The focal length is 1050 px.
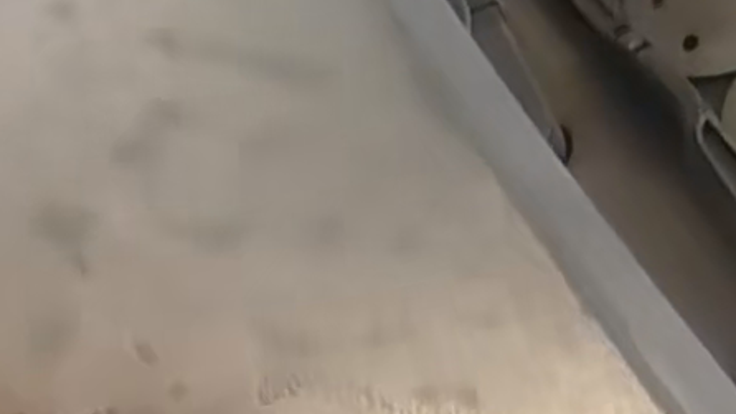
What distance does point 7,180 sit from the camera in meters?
0.464

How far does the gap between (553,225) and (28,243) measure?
23.3 cm

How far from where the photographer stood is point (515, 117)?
0.538 m

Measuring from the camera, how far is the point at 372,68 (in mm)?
540

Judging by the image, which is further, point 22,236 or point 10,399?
point 22,236

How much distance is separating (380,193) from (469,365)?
0.311 ft

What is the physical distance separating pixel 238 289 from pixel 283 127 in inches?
3.85

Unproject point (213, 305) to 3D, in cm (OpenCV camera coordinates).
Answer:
(-6.4, 4.1, 43.3)

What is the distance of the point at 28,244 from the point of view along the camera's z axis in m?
0.442

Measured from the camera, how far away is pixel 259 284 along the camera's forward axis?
443mm

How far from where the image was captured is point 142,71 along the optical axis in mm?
518

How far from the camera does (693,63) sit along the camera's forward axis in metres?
0.629

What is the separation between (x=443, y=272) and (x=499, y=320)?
0.105 ft

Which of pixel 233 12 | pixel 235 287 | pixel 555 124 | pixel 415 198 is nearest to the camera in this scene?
pixel 235 287

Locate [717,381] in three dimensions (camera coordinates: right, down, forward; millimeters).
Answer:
(144, 72, 445)

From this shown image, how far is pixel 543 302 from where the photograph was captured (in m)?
0.454

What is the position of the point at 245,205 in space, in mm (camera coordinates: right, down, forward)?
(-55, -1, 470)

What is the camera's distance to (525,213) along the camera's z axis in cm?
48.7

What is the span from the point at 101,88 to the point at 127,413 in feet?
0.575

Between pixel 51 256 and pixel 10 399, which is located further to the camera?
pixel 51 256

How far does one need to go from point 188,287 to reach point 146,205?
0.161 ft

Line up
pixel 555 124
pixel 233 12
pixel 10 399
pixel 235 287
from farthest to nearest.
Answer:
pixel 555 124
pixel 233 12
pixel 235 287
pixel 10 399

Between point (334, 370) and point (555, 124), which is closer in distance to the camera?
point (334, 370)
